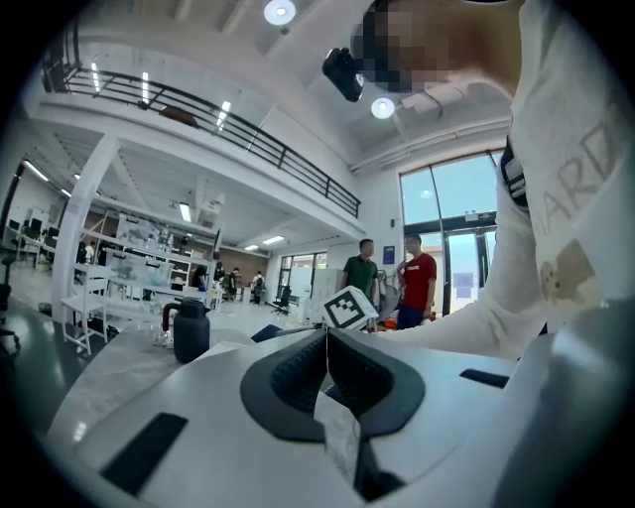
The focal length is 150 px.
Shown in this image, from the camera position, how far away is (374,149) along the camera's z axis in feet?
13.629

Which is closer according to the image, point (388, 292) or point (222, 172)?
point (222, 172)

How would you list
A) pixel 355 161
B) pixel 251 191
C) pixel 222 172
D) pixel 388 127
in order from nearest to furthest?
pixel 222 172
pixel 251 191
pixel 388 127
pixel 355 161

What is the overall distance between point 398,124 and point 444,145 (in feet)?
4.685

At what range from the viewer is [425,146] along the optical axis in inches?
122.16

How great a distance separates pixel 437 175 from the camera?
3.235m

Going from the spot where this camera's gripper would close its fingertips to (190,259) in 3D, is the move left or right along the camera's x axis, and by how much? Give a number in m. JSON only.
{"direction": "left", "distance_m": 1.657}

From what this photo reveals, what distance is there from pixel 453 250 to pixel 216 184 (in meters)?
5.237

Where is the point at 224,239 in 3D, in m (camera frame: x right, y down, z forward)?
(-4.322, -0.732, 5.986)

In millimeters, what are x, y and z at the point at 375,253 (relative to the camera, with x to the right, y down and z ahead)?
(1440, -66, 3879)

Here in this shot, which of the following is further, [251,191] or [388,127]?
[388,127]

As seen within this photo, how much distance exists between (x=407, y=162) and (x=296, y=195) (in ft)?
11.817

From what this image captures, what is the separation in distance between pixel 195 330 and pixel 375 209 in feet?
14.993

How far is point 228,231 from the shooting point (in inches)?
196.86

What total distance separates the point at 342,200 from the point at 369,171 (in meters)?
1.800

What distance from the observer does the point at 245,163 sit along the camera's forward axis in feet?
6.201

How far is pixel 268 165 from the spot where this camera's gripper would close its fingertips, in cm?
270.4

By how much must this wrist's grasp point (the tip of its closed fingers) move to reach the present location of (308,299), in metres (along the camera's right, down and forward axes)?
(-0.450, 1.351, 4.630)

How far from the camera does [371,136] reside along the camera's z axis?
151.56 inches

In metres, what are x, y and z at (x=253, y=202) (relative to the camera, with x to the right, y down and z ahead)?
(-1.533, -1.197, 3.096)

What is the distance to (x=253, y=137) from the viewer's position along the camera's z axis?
222.4 cm

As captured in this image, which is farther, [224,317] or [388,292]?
[224,317]

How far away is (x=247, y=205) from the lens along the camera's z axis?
10.549 feet

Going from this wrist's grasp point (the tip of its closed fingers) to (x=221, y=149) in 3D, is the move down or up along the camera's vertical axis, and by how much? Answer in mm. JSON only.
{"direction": "up", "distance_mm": 1559}

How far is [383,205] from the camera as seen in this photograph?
402.4 cm

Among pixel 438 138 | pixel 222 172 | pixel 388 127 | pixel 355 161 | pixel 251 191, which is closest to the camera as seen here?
pixel 222 172

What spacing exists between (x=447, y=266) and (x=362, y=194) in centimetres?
322.7
